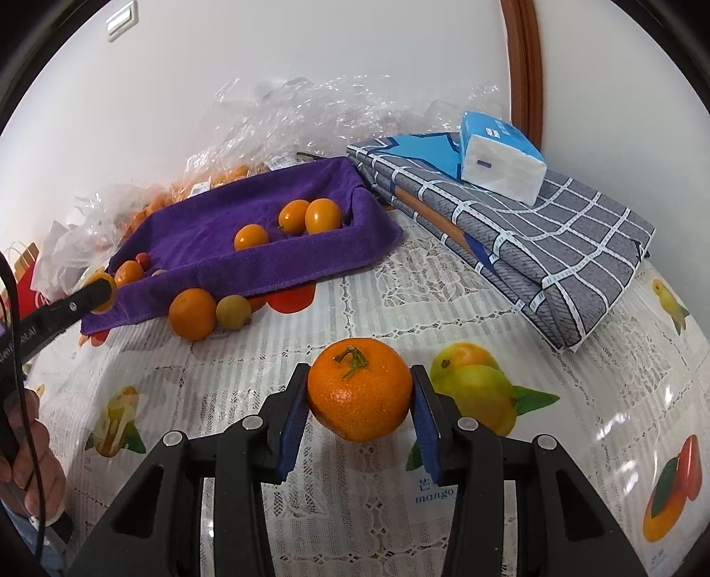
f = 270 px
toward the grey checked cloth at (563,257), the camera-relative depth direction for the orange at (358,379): farther
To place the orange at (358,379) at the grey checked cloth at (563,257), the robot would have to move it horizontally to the right in the image.
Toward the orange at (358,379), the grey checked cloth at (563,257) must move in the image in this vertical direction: down.
